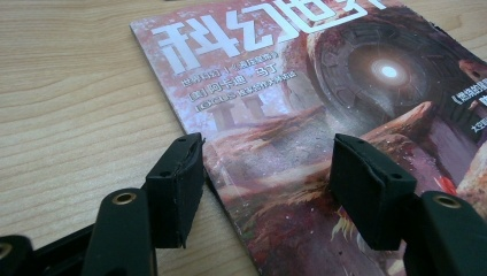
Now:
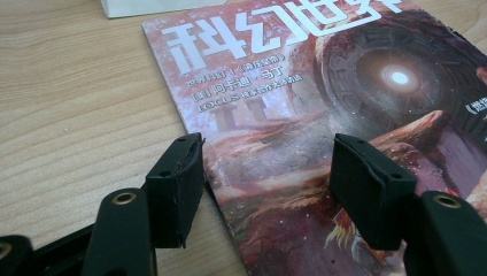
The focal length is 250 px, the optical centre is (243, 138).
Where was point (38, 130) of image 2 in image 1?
[113, 92]
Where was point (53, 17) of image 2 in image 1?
out of view
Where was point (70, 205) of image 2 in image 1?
[149, 156]
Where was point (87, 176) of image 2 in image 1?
[162, 133]
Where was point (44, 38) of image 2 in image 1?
[108, 13]
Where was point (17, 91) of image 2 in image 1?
[91, 58]
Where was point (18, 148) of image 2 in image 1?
[98, 106]
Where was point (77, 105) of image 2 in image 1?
[145, 72]
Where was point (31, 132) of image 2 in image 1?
[107, 93]
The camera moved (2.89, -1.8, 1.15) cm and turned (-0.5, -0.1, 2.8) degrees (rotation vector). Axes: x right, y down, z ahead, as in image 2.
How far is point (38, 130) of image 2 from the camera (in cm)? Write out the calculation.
In image 1: (113, 92)
Lens distortion: small
Corrected for the turn = (113, 92) rotated by (0.5, 0.1, -2.8) degrees = (111, 96)
Parallax in x = 111 - 38 = 73 px
Pixels from centre = 111 - 243 = -132 px
Depth = (focal length * move right - pixels from centre * move ahead) / parallax = (250 * 2.89 - (-132) * 1.15) / 73 = (722.5 - (-151.8)) / 73 = 874.3 / 73 = 12.0 cm
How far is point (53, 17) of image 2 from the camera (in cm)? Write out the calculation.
In image 1: out of view, so can't triangulate
Depth by eye: about 15.9 cm
